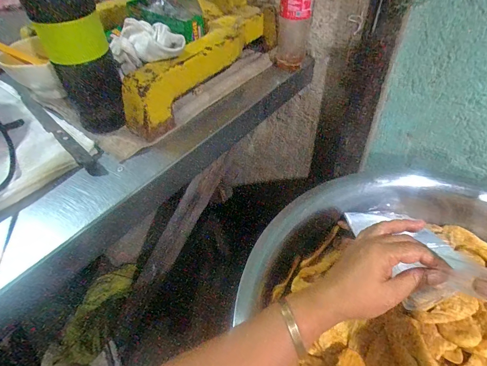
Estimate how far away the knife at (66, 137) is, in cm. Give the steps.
Opposite edges: (15, 87), (104, 175)
Real size across the view: about 18.5 cm
Size in pixels = sqrt((104 - 15)^2 + (175 - 87)^2) = 125 px
Focal length: about 300 px
Depth = focal length * real size / size in pixels = 300 * 18.5 / 125 = 44.4 cm
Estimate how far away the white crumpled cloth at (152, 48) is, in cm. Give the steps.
Opposite edges: (117, 63), (183, 36)
Real size across the view: about 10.0 cm
Size in pixels = sqrt((183 - 117)^2 + (63 - 36)^2) = 71 px
Depth = focal length * real size / size in pixels = 300 * 10.0 / 71 = 42.3 cm
